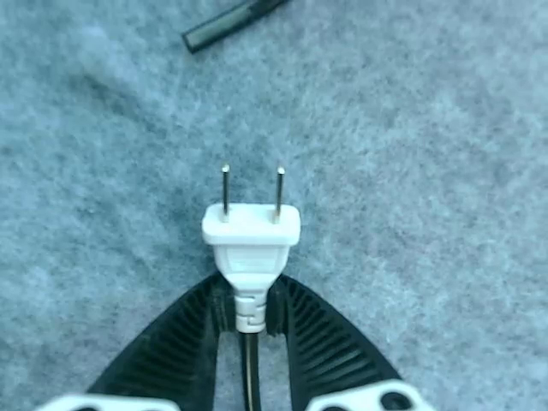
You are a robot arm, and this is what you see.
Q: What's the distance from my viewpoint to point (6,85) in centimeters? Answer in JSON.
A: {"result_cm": 12.1}
